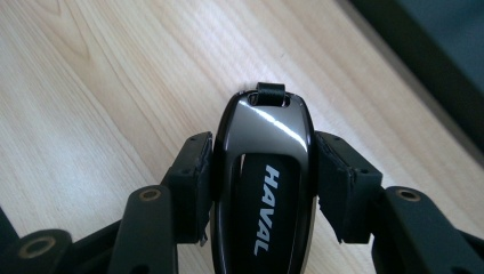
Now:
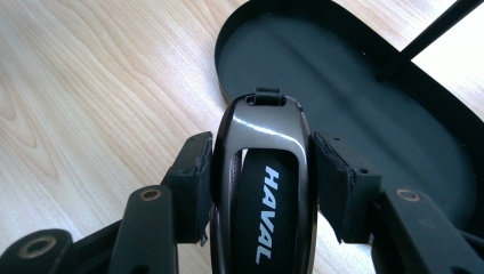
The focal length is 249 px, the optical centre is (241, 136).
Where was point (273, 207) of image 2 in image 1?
moved
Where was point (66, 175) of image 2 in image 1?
[101, 55]
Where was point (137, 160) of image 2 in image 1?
[199, 43]
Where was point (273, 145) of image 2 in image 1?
moved
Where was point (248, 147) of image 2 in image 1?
moved
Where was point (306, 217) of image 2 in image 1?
on the gripper
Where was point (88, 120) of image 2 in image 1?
out of view
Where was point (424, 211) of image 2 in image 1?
on the gripper
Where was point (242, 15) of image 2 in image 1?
out of view
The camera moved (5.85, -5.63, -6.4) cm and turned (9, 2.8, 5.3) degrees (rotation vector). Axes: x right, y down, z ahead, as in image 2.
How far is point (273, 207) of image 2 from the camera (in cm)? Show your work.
In image 1: it moved, so can't triangulate
Estimated depth ≈ 8.4 cm
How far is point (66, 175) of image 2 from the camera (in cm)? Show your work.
In image 1: (101, 55)
Lens distortion: small
Corrected for the turn = (101, 55) rotated by (-9, -2.8, -5.3) degrees = (85, 108)
Disparity in y = 108 - 175 = -67 px
Pixels from centre = 108 - 136 = -28 px
Depth = (focal length · move down - pixels from centre · move ahead) / disparity = (249 · (-5.63) - (-28) · (-6.4)) / (-67) = (-1401.87 - 179.2) / (-67) = -1581.07 / (-67) = 23.6 cm
